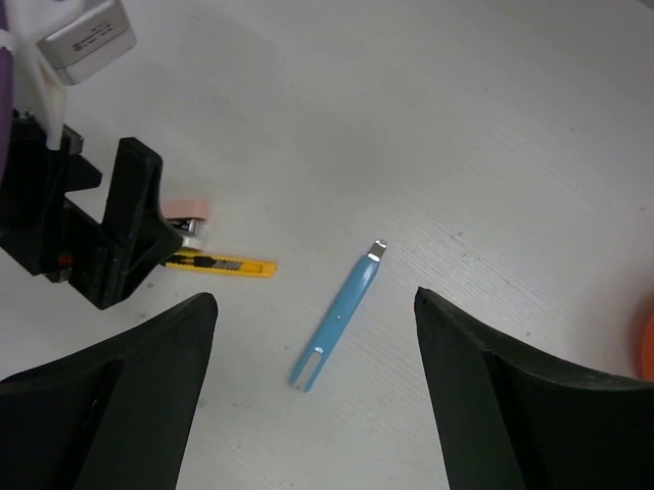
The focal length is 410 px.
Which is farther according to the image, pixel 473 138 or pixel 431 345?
pixel 473 138

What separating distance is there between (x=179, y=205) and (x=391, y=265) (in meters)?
0.186

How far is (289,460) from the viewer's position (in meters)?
0.327

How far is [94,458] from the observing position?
2.88 inches

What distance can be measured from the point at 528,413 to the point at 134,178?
0.648 ft

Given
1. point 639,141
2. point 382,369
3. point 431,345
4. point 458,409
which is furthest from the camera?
point 639,141

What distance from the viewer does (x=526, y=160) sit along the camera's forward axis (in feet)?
1.178

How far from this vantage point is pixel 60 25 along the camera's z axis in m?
0.157

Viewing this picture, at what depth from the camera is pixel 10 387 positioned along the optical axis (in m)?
0.067

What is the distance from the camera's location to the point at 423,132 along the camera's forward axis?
1.190 ft

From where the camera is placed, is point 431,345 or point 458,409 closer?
point 458,409

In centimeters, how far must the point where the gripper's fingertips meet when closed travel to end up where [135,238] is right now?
12.4

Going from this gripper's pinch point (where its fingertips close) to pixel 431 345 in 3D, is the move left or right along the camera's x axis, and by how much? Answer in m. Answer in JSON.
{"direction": "right", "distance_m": 0.038}

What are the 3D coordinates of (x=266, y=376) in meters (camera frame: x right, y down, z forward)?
(-0.052, 0.107, 0.336)

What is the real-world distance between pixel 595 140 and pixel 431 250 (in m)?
0.182

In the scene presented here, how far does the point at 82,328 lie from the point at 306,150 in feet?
0.808

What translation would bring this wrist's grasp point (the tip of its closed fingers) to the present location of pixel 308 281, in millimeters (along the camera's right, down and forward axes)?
(-13, 9, 197)

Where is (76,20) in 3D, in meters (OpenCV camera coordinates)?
(-0.102, -0.092, 0.161)

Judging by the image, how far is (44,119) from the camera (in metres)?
0.180

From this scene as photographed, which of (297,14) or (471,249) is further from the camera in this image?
(297,14)

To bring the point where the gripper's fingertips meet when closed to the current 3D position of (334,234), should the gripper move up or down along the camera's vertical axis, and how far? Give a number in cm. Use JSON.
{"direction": "up", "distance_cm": 3.1}

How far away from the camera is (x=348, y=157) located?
360 mm

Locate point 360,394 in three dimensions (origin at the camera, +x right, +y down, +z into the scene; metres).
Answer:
(0.026, 0.121, 0.334)

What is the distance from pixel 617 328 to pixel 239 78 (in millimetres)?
399

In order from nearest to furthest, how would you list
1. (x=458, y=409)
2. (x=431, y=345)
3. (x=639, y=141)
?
(x=458, y=409), (x=431, y=345), (x=639, y=141)

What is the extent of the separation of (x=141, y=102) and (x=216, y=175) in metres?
0.099

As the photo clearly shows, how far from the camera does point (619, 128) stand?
0.363m
